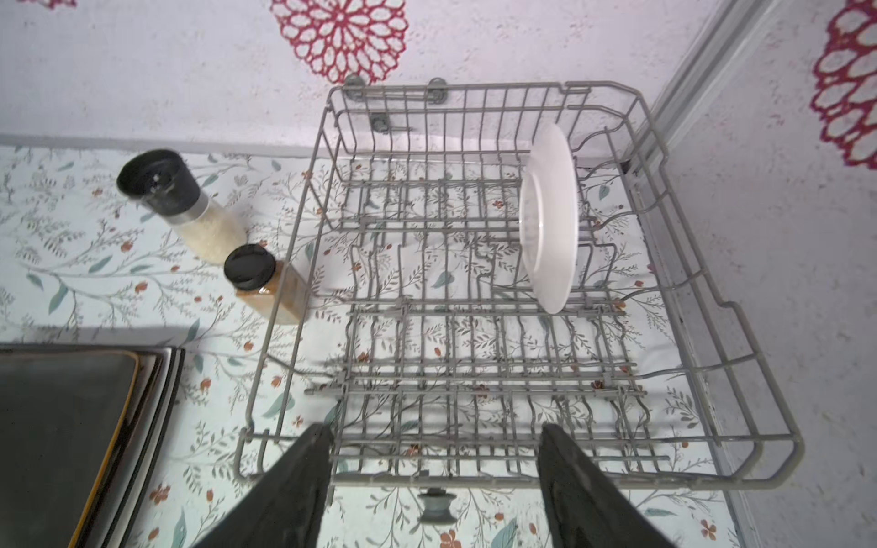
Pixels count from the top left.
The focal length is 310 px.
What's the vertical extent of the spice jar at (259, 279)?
107 mm

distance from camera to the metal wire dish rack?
352 mm

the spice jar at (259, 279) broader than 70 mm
no

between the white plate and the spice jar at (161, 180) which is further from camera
the spice jar

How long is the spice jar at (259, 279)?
89 mm

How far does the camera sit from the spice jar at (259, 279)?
284 mm

